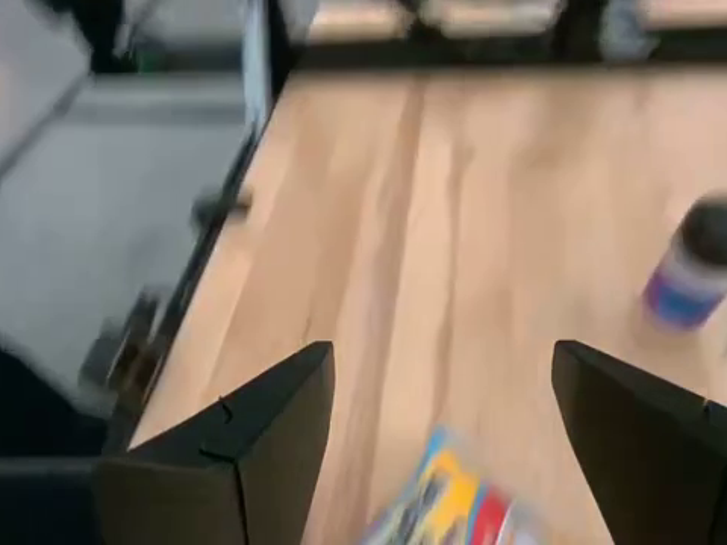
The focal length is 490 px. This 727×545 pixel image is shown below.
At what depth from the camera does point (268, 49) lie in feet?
1.963

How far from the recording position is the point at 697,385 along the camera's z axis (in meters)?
0.327

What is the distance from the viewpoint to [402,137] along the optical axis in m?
0.531

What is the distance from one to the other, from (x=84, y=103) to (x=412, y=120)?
2213mm

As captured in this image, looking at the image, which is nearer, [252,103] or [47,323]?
[252,103]

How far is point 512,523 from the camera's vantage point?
26.4 cm

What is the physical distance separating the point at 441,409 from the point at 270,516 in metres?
0.293

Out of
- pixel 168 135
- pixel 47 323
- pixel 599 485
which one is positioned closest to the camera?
pixel 599 485

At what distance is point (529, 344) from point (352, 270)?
0.163 metres

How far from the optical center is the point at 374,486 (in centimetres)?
32.4

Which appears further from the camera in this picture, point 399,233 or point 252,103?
point 252,103

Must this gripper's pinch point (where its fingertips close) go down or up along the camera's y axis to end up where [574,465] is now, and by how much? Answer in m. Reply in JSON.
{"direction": "down", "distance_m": 0.107}

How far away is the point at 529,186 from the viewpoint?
1.514 ft

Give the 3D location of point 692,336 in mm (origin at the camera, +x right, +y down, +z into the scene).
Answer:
(246, 48, 348)

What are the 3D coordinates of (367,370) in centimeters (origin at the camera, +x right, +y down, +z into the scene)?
(0.3, 7.5, 37.6)

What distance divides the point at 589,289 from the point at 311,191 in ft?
0.919

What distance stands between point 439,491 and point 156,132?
6.873 ft

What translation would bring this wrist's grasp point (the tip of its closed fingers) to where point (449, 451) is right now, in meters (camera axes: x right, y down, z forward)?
(0.036, 0.092, 0.191)

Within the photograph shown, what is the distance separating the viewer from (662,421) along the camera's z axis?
0.066 metres

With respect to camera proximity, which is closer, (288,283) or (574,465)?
(574,465)

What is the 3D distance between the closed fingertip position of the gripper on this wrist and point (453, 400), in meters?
0.257

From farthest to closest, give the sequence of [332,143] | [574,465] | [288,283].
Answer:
[332,143] → [288,283] → [574,465]

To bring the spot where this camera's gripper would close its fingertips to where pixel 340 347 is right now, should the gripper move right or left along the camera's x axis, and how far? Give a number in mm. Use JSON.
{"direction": "left", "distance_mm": 36}

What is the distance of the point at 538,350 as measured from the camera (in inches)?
14.25

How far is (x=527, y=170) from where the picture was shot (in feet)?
1.555

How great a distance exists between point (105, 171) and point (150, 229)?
16.65 inches

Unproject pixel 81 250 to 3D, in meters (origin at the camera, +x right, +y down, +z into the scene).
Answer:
(-0.946, -0.073, 1.697)
